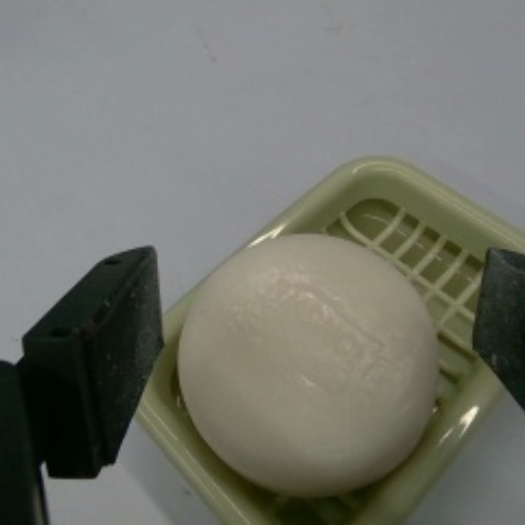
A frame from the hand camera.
[INFO] direct distance the pale green slatted soap dish at (377,204)–the soap bar at (307,355): 8.2 cm
[INFO] camera range to the pale green slatted soap dish: 17.5 cm
[INFO] the soap bar real width: 6.3 cm
[INFO] sensor-to-soap bar distance: 11.2 cm
